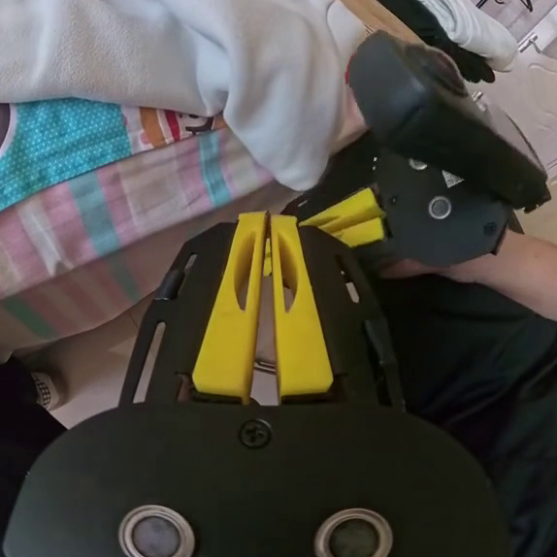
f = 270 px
### What's the range from the camera to the point at (178, 221) (cm)?
23.1 cm

### What's the range from the camera to the point at (109, 235) (cm)?
19.3 cm

### What's the range from the camera to the point at (182, 351) (cm)?
7.2 cm

### What's the range from the camera to the point at (121, 106) (cm)?
15.1 cm

### What's the range from the camera to the point at (212, 365) (cm)?
7.1 cm

### What's the range from the camera to the point at (115, 57) (cm)?
11.8 cm

### Find the depth of the point at (468, 31). In cm, please.
40.6 cm

